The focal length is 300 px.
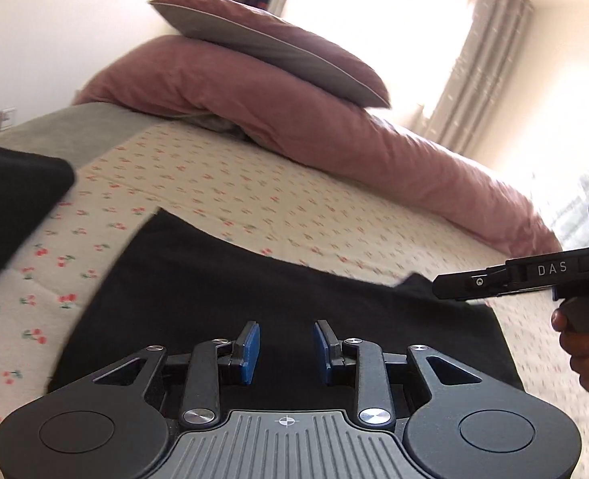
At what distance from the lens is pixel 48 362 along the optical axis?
12.7 cm

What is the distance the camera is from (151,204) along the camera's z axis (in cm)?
30.7

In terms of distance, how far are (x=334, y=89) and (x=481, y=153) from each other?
7.298 feet

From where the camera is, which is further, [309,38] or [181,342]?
[309,38]

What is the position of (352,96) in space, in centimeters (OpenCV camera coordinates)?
(14.2, -34.9, 66.5)

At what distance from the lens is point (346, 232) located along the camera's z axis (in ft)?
1.430

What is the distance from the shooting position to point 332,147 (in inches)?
24.13

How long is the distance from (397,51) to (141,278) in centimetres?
264.8

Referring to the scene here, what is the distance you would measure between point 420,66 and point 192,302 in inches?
105.92

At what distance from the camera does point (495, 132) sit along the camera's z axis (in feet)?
6.809

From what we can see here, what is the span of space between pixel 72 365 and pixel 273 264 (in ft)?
0.648

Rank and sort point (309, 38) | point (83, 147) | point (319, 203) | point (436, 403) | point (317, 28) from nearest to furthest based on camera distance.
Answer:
1. point (436, 403)
2. point (83, 147)
3. point (319, 203)
4. point (309, 38)
5. point (317, 28)

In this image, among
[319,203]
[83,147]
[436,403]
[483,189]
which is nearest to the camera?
[436,403]

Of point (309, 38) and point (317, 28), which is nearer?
point (309, 38)

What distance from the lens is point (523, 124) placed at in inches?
68.72

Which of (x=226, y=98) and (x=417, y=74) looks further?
(x=417, y=74)

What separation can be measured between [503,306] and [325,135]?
49.9 centimetres

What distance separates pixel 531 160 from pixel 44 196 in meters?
2.343

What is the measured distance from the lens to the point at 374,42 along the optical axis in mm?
2045

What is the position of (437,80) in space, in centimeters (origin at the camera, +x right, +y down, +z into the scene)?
(122.3, -137.2, 209.5)

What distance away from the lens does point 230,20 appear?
1.783 ft

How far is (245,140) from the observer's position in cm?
64.2

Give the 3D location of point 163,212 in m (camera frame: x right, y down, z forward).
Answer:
(-0.137, -0.030, 0.293)
